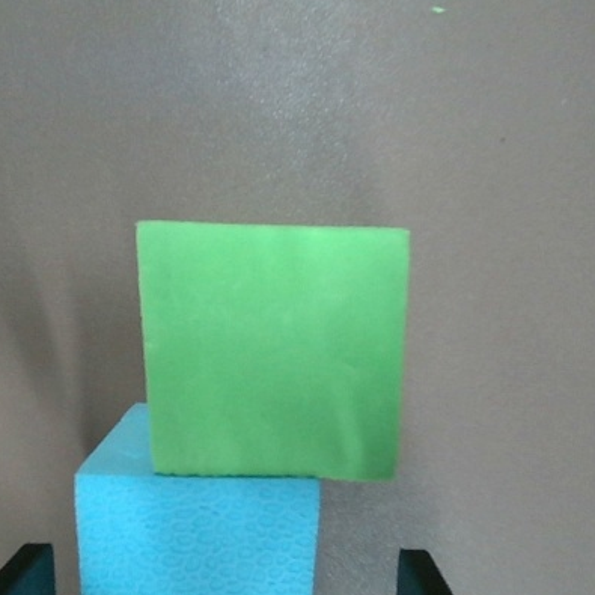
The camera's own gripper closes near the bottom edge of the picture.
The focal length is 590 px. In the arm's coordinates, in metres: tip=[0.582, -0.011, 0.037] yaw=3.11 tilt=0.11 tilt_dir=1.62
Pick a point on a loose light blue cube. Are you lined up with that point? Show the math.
Loose light blue cube: pixel (199, 577)
Going straight down, the gripper lands at: (227, 578)
Offset right in the image ≈ -0.006 m
Offset up in the image ≈ 0.012 m
Image right, in the arm's axes = (cos(yaw), sin(yaw)) = (cos(3.11), sin(3.11)) = (-1.000, 0.032)
Image up, in the arm's axes = (-sin(yaw), cos(yaw)) = (-0.032, -1.000)
Move = offset right * image right + offset up * image up = -0.006 * (-1.000, 0.032) + 0.012 * (-0.032, -1.000) = (0.006, -0.012) m
New position = tip + move = (0.582, -0.011) + (0.006, -0.012) = (0.588, -0.023) m
Distance to move = sqrt(0.006^2 + (-0.012)^2) = 0.013 m
Lined up (within 0.02 m)? 0.013 < 0.02, so yes
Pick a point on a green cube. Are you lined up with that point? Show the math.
Green cube: pixel (273, 351)
Going straight down, the gripper lands at: (227, 578)
Offset right in the image ≈ 0.013 m
Offset up in the image ≈ 0.068 m
Image right, in the arm's axes = (cos(yaw), sin(yaw)) = (cos(3.11), sin(3.11)) = (-1.000, 0.032)
Image up, in the arm's axes = (-sin(yaw), cos(yaw)) = (-0.032, -1.000)
Move = offset right * image right + offset up * image up = 0.013 * (-1.000, 0.032) + 0.068 * (-0.032, -1.000) = (-0.015, -0.068) m
New position = tip + move = (0.582, -0.011) + (-0.015, -0.068) = (0.567, -0.079) m
Distance to move = sqrt((-0.015)^2 + (-0.068)^2) = 0.070 m
Lined up (within 0.02 m)? 0.070 >= 0.02, so no
